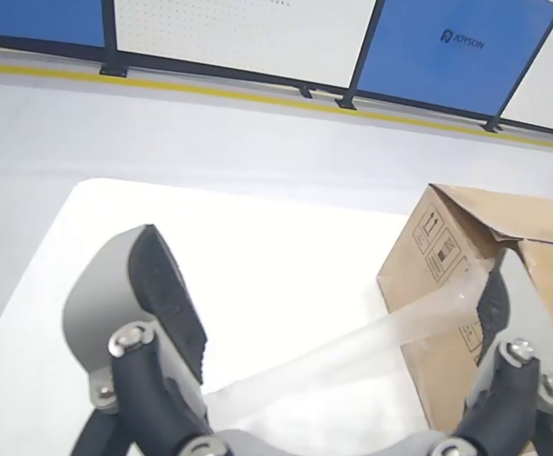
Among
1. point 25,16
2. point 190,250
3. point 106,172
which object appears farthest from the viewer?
point 25,16

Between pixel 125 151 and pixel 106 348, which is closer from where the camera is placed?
pixel 106 348

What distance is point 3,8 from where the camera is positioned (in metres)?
1.832

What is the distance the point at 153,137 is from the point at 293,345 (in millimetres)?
1619

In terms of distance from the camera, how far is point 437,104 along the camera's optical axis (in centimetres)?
263.6

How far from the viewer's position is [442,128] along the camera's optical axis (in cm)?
265.7

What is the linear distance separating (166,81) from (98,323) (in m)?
2.430

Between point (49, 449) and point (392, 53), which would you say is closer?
point (49, 449)

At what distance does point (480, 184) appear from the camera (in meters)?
2.065

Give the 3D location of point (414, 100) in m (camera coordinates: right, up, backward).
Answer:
(1.077, 1.006, -2.595)

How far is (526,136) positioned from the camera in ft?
9.697

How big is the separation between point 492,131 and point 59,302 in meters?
3.413

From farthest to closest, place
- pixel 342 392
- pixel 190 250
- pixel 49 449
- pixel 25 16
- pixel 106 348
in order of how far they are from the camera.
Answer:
pixel 25 16
pixel 190 250
pixel 342 392
pixel 49 449
pixel 106 348

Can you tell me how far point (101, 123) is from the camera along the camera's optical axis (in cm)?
175.2

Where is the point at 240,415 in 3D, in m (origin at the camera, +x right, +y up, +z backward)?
(-0.032, -0.167, -0.307)

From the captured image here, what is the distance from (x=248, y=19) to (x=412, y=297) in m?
2.186

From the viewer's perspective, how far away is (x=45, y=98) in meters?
1.820

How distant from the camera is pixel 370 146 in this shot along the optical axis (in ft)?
7.052

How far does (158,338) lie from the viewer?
0.083 m

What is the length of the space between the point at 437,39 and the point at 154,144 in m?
2.014

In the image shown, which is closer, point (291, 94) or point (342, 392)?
point (342, 392)

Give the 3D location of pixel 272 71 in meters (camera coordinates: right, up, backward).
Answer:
(-0.027, 1.042, -2.330)

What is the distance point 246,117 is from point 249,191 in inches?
27.71
